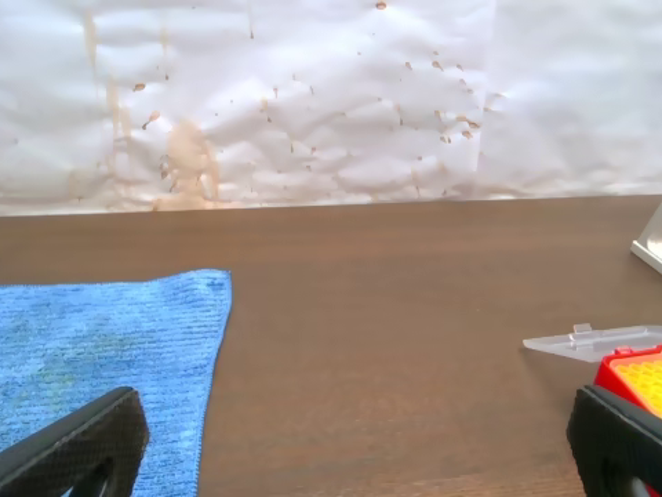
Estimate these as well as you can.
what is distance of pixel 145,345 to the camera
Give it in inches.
14.5 inches from the camera.

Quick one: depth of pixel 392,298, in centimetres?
The camera is 43.0 centimetres from pixel 392,298.

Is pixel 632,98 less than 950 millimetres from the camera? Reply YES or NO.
YES

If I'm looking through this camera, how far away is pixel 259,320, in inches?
Around 15.8 inches.

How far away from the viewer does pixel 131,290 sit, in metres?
Roughly 0.435 metres.

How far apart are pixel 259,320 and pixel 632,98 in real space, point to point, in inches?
roughly 23.2 inches

